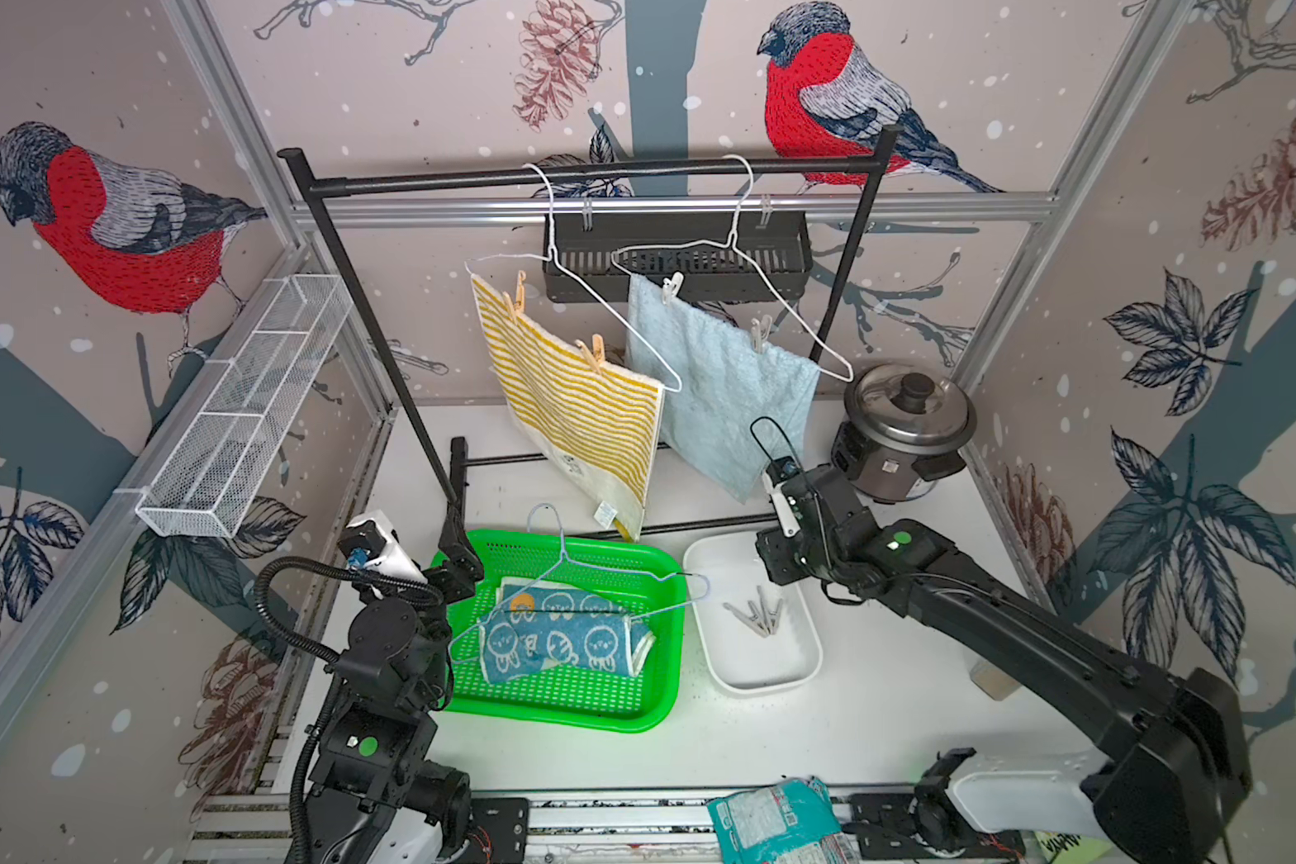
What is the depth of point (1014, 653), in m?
0.484
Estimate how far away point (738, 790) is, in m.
0.768
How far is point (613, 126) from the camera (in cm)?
89.1
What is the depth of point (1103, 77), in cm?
82.2
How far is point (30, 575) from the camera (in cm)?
56.6
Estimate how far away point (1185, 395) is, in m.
0.712
